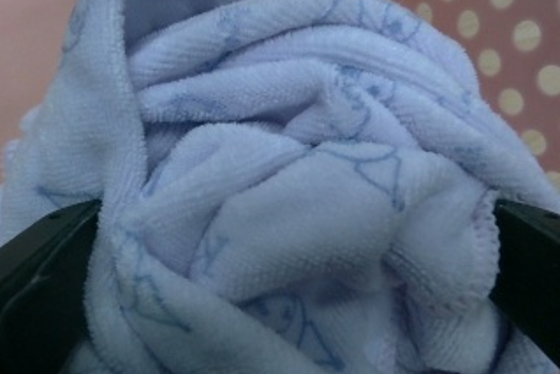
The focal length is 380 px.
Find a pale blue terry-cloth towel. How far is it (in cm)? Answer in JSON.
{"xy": [333, 272], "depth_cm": 7.2}
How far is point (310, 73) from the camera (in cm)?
7.4
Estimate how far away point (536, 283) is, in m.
0.07
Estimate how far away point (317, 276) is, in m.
0.07
